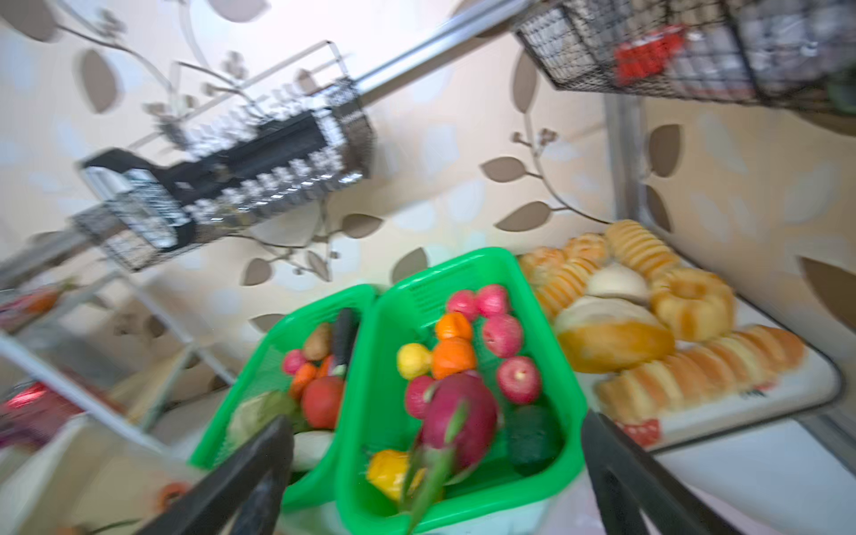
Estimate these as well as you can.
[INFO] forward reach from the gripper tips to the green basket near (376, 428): 19.0 cm
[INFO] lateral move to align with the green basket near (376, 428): left 7.7 cm
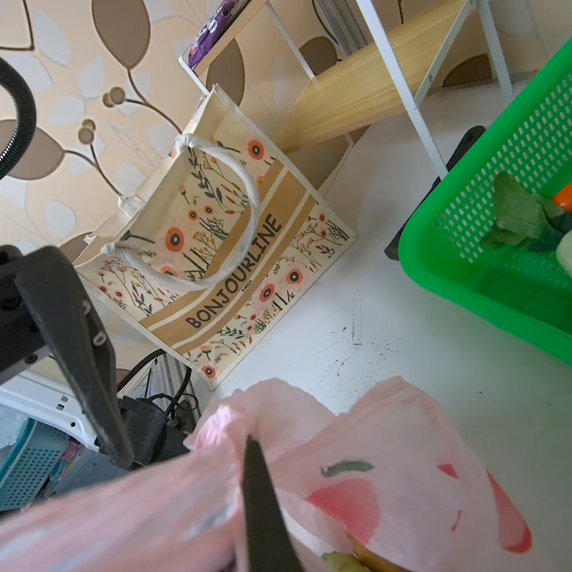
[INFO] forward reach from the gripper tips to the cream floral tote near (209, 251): 36.2 cm
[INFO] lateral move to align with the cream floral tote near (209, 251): left 3.6 cm
